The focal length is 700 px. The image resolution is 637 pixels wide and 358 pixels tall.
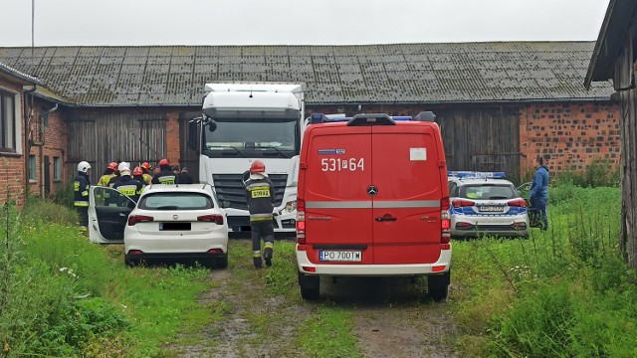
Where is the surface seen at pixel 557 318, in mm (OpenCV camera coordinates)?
(2232, 1304, 6555)

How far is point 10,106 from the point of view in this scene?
59.5 ft

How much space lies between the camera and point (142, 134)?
985 inches

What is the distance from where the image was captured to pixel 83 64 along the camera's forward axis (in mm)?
27641

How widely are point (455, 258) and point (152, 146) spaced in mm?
15292

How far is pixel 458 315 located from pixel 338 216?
1842 millimetres

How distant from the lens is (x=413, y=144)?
28.2ft

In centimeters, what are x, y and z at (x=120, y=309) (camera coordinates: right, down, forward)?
(-220, 146, 783)

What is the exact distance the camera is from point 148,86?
2589 cm

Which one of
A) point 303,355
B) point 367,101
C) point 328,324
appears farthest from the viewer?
point 367,101

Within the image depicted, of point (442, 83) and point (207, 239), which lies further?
point (442, 83)

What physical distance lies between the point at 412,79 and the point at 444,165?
744 inches

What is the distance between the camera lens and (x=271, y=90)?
16.2 m

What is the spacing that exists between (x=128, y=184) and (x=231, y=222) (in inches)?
97.6

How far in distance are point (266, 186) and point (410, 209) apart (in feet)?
14.3

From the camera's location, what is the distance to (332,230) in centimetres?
865

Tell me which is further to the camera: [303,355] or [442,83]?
[442,83]

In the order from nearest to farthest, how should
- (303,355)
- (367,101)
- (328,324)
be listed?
(303,355) < (328,324) < (367,101)

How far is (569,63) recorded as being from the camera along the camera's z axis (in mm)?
28531

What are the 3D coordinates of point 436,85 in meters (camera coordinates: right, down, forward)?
(4.44, -3.54, 26.47)

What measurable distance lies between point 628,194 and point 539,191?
804cm

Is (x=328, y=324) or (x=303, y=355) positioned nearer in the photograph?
(x=303, y=355)

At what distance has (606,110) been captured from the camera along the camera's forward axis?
2597 centimetres
